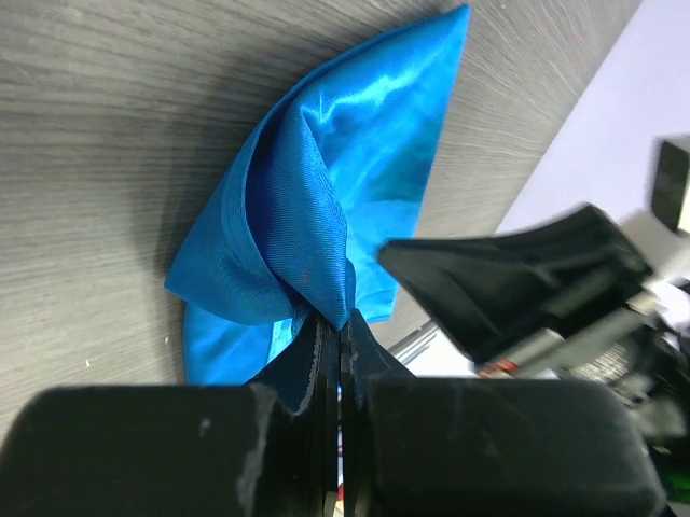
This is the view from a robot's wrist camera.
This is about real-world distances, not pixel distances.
distance from the spot at pixel (257,184) to the spot at pixel (336,37) is roughly 6.7 centimetres
In the depth comparison of the spot at pixel (577,181) and the spot at pixel (257,184), the closer one is the spot at pixel (257,184).
The distance separating the spot at pixel (577,181) and the spot at pixel (585,102) is roughly 11.4 centimetres.
The z-distance from the camera to the spot at pixel (209,470) is 3.0 centimetres.
The spot at pixel (336,37) has a depth from the camera of 16.3 centimetres.
Ranking the spot at pixel (18,344) and the spot at pixel (585,102) by depth, the farther comes out as the spot at pixel (585,102).
The scene depth at the spot at pixel (0,372) is 13.5 centimetres.
